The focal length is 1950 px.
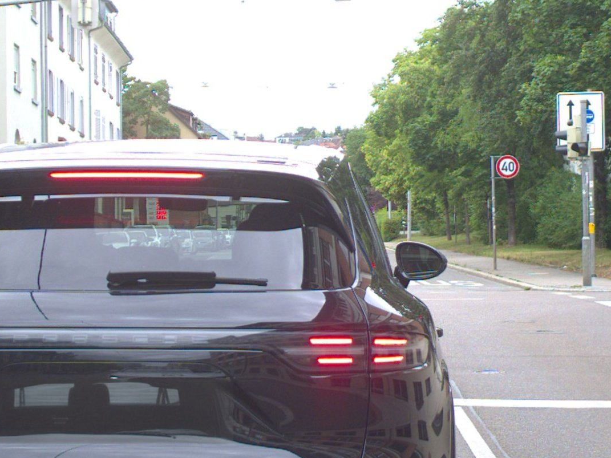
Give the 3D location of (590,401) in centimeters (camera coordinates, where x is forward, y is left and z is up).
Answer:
(1441, -211, -126)

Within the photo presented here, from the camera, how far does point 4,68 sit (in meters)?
68.5

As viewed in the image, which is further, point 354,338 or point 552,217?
point 552,217

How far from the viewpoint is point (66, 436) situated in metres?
5.29

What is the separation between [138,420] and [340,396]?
1.83 feet

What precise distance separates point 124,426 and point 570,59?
3890 cm

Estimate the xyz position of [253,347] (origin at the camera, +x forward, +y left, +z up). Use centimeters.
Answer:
(549, 15, -33)

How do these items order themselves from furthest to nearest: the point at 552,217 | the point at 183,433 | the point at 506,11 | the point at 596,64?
1. the point at 552,217
2. the point at 506,11
3. the point at 596,64
4. the point at 183,433

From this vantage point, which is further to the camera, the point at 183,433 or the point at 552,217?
the point at 552,217

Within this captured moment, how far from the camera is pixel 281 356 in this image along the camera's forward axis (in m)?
5.34

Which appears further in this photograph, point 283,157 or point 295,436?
point 283,157

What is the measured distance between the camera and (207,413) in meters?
5.31

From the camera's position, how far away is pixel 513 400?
14.4 metres

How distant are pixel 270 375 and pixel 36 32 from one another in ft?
219

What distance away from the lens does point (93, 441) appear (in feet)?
17.5

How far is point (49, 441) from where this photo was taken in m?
5.35

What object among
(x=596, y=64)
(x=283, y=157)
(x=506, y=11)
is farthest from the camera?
(x=506, y=11)

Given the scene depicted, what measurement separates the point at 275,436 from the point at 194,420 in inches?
12.0

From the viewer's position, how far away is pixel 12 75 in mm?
68583

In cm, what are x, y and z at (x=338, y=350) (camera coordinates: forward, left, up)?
(534, -9, -33)

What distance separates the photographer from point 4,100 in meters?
68.6

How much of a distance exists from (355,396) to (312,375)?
0.13 m

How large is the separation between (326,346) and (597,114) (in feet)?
120
